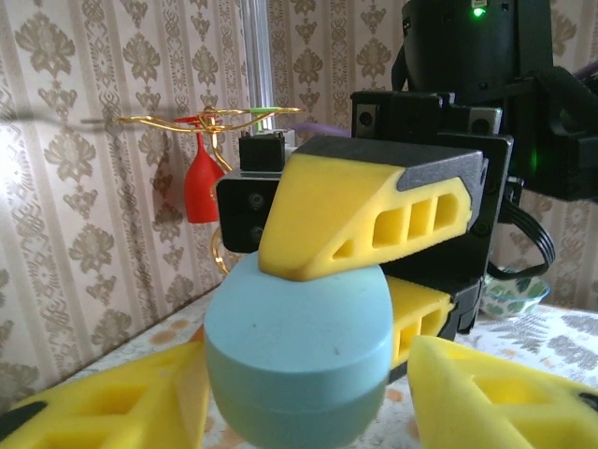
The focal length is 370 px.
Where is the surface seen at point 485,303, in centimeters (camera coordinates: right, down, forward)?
(28.3, 12.1, 55.9)

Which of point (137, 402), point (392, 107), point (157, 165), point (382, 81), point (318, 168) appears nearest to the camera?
point (137, 402)

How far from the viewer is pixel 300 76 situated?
77.6 cm

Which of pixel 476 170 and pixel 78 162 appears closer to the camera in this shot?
pixel 476 170

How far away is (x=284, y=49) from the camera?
777 millimetres

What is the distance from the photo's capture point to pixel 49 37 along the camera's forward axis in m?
0.46

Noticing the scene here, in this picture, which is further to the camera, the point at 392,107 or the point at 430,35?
the point at 430,35

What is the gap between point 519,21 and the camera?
180mm

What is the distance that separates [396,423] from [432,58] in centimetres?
36.5

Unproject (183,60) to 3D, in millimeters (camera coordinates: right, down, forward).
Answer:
(-212, -294, 646)

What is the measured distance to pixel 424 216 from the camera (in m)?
0.10

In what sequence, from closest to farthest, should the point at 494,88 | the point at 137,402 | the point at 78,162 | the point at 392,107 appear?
the point at 137,402
the point at 392,107
the point at 494,88
the point at 78,162

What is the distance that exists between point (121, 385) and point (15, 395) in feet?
1.75

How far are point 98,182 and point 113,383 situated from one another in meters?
0.53

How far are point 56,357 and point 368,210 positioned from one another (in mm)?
571

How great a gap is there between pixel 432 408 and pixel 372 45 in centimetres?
73.0

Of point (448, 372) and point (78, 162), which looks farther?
point (78, 162)

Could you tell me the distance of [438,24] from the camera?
0.18 m

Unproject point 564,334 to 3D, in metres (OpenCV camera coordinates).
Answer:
(0.383, 0.159, 0.526)

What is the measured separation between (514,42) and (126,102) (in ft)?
1.77

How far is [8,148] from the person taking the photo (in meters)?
0.43

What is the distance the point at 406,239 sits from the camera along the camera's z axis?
0.320ft

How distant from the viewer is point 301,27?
2.452 feet
